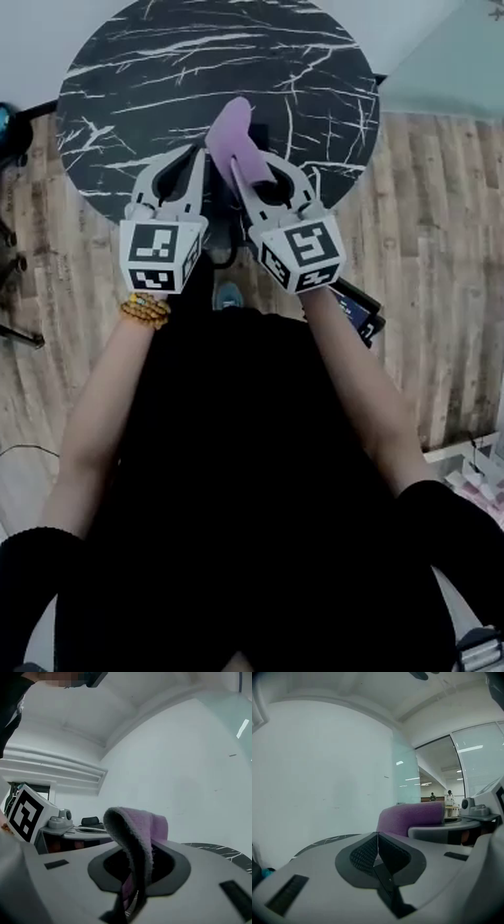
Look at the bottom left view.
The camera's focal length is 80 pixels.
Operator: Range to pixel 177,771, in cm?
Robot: 67 cm
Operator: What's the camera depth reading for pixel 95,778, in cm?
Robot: 183 cm
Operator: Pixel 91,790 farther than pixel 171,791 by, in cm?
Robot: 111 cm
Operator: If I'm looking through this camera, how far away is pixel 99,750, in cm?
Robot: 208 cm
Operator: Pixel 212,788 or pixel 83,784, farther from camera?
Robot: Pixel 83,784
